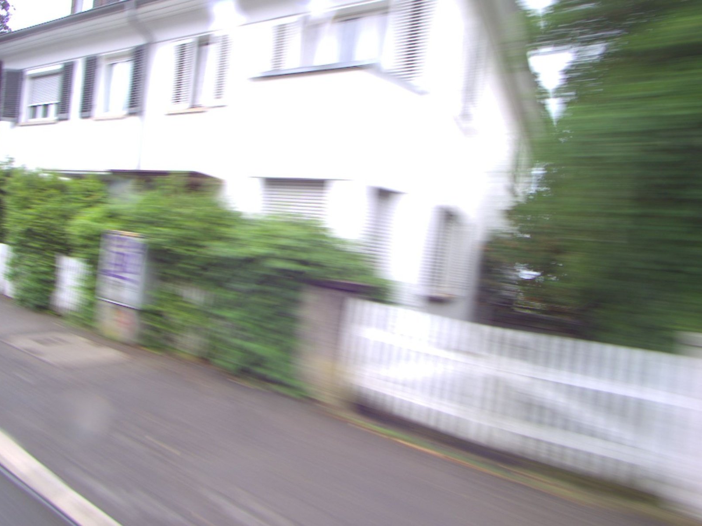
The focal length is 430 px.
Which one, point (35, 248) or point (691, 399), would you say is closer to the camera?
point (691, 399)

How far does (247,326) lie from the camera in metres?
4.87

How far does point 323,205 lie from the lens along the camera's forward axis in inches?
262

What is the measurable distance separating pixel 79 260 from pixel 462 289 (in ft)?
23.3

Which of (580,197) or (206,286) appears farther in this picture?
(206,286)

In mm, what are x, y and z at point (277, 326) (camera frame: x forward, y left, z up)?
(4789, 827, -682)

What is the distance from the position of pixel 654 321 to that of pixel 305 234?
3495 millimetres

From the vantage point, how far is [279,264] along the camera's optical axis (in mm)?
4618

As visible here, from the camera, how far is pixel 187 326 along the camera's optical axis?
5.49m

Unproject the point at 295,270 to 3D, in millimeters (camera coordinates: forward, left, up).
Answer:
(4586, 602, -74)

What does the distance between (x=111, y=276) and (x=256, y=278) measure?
8.06ft

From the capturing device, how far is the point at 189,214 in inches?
225

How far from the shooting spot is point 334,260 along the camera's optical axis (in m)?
4.67

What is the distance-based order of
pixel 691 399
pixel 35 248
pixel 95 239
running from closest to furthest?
pixel 691 399, pixel 95 239, pixel 35 248

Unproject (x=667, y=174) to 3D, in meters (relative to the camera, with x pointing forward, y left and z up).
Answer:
(3.35, -2.36, 0.64)

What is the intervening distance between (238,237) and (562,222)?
3.66 metres

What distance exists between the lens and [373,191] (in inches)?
262

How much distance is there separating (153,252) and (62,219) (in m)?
3.15

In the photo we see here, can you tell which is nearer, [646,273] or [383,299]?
[646,273]

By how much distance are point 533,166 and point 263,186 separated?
16.1 feet

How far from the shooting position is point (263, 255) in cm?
485

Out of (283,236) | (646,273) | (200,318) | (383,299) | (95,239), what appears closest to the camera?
(646,273)

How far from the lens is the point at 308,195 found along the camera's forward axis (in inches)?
267
